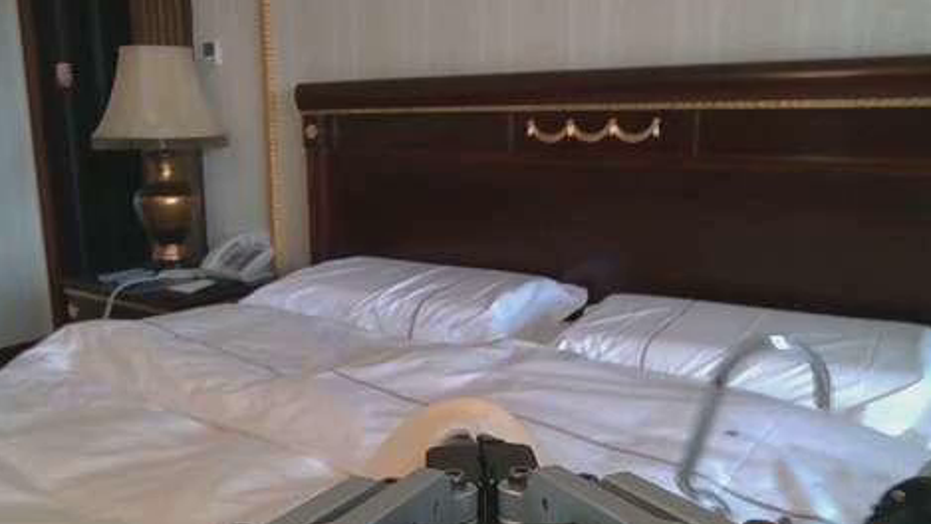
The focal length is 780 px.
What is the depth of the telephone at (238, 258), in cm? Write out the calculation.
Real size ≈ 20.6 cm
Edge pixels: (207, 258), (272, 258)
Size in pixels = 272 - 207 = 65 px
Depth = focal length * real size / size in pixels = 780 * 20.6 / 65 = 247.2 cm
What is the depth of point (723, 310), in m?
1.640
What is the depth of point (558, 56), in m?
1.967
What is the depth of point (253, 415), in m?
1.243
